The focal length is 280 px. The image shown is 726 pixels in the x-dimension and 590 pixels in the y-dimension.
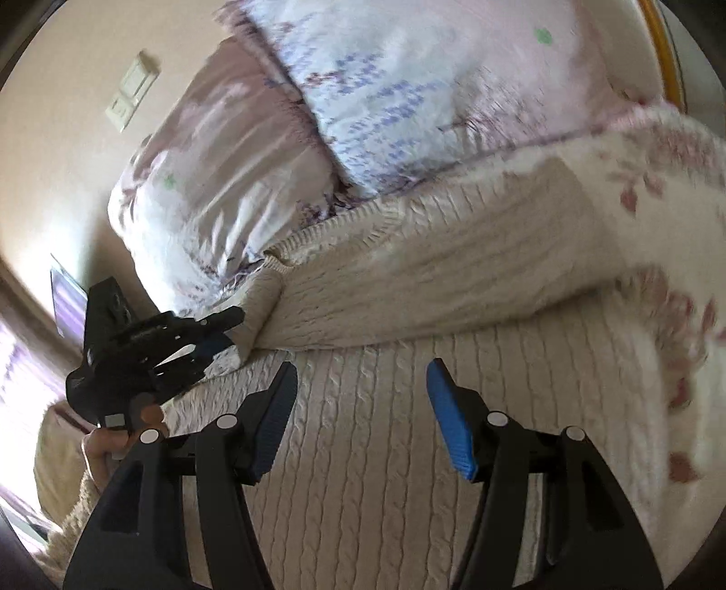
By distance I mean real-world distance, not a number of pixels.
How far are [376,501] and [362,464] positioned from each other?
26 millimetres

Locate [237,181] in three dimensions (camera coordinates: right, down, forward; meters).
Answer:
(-0.166, -0.150, 0.325)

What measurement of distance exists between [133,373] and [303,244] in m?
0.262

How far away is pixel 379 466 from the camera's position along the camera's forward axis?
142mm

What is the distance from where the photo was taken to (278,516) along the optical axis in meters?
0.145

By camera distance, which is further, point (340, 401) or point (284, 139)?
point (284, 139)

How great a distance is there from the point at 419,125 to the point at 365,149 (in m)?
0.070

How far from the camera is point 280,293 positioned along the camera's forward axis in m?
0.320

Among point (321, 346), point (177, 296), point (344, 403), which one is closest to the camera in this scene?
point (344, 403)

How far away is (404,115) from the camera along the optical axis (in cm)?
26.0

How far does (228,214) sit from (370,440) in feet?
1.103

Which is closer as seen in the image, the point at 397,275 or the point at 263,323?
the point at 397,275

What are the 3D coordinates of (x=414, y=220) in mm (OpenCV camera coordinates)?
(52, -75, 273)

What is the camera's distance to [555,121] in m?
0.216

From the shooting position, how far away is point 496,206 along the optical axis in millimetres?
224

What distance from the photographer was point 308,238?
1.177 feet

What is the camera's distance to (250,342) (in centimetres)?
26.5
